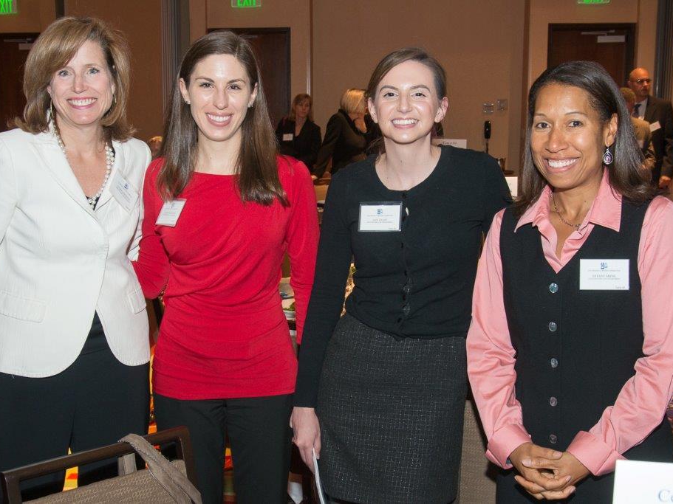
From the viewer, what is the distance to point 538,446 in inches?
61.4

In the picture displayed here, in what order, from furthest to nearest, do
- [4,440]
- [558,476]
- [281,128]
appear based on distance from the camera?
[281,128] > [4,440] > [558,476]

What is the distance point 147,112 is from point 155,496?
9.10 m

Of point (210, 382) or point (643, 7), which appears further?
point (643, 7)

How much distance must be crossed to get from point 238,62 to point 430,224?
699mm

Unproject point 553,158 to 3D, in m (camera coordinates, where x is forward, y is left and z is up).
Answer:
(1.57, -0.47, 0.20)

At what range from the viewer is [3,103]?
10.2m

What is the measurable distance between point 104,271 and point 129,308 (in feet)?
0.41

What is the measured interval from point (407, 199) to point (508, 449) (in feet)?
2.08

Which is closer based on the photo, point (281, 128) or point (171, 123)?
point (171, 123)

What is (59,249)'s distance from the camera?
1.82m

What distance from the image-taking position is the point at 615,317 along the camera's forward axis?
4.94 ft

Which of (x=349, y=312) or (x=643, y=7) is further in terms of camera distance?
(x=643, y=7)

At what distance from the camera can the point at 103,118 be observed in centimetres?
205

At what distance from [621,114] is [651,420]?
652 mm

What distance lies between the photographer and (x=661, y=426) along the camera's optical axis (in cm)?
153

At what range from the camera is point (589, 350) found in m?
1.52

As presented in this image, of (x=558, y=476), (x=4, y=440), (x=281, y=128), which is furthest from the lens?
(x=281, y=128)

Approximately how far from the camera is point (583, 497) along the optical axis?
1547 millimetres

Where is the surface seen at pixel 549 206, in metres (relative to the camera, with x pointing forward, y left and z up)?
(1.68, -0.49, 0.10)

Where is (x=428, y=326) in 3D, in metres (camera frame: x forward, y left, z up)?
(1.74, -0.22, -0.18)

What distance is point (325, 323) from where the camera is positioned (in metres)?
1.89

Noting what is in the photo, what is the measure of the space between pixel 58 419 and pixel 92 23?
1058mm
